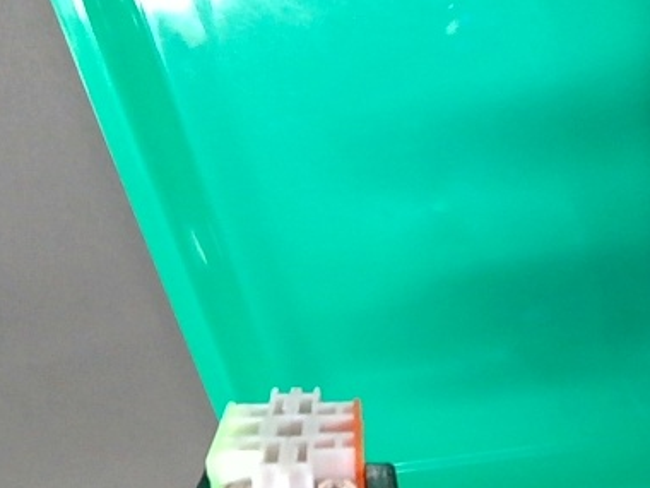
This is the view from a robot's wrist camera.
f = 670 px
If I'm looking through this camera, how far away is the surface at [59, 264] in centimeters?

35.4 centimetres

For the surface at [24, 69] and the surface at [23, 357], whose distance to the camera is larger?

the surface at [23, 357]

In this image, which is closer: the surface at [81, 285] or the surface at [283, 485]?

the surface at [283, 485]

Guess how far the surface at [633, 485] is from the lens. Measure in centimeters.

30.7 centimetres

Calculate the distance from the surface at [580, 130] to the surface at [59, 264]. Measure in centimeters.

26.6 centimetres

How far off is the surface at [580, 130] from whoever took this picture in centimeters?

28.1 centimetres

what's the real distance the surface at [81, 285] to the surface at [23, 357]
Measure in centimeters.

6.5 centimetres

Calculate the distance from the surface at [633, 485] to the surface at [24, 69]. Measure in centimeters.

35.2 centimetres

